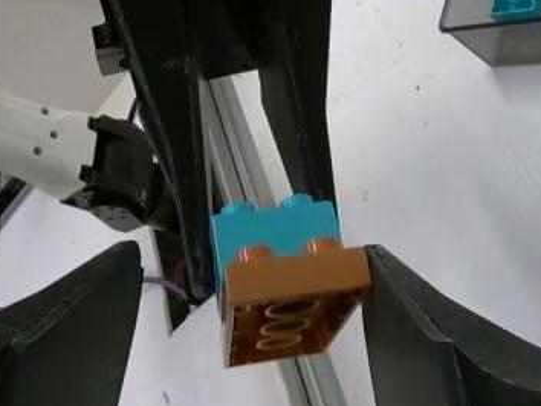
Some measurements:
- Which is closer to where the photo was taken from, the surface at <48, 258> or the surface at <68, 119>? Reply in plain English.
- Weighing the surface at <48, 258> against the surface at <68, 119> for camera distance, the nearer is the surface at <68, 119>.
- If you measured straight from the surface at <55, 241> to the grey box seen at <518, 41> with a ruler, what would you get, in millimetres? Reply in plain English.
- The Euclidean distance from the surface at <55, 241> to the grey box seen at <518, 41> measures 694 millimeters.
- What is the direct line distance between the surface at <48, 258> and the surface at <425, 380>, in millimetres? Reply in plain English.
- Taking depth into account, the surface at <48, 258> and the surface at <425, 380> are 851 millimeters apart.
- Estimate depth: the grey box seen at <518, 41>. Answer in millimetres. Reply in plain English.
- The grey box seen at <518, 41> appears at a camera distance of 371 millimeters.
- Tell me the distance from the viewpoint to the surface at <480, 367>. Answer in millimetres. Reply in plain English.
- The camera sees the surface at <480, 367> at a depth of 74 millimeters.
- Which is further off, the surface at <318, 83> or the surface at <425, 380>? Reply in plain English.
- From the camera's viewpoint, the farther of the surface at <318, 83> and the surface at <425, 380> is the surface at <318, 83>.
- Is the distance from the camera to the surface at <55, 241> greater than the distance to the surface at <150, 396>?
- Yes.
